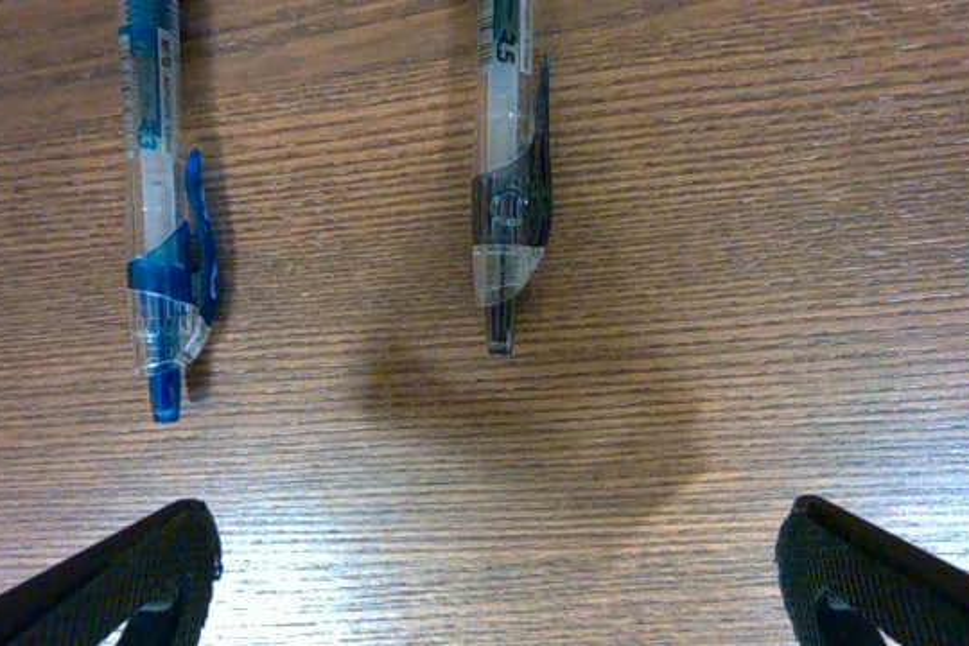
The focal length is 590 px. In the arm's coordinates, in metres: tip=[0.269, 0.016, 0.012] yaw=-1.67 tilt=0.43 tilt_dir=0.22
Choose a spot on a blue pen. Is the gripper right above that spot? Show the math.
Blue pen: pixel (173, 289)
Going straight down, the gripper lands at: (520, 486)
Offset right in the picture ≈ -0.068 m
Offset up in the picture ≈ 0.038 m
Picture right, in the arm's axes = (cos(yaw), sin(yaw)) = (cos(-1.67), sin(-1.67)) = (-0.099, -0.995)
Picture up, in the arm's axes = (-sin(yaw), cos(yaw)) = (0.995, -0.099)
Move = offset right × picture right + offset up × picture up = -0.068 × (-0.099, -0.995) + 0.038 × (0.995, -0.099) = (0.045, 0.064) m
New position = tip + move = (0.269, 0.016) + (0.045, 0.064) = (0.314, 0.080) m
Length of the move = √(0.045² + 0.064²) = 0.078 m
Lined up (within 0.02 m)? 0.078 ≥ 0.02, so no
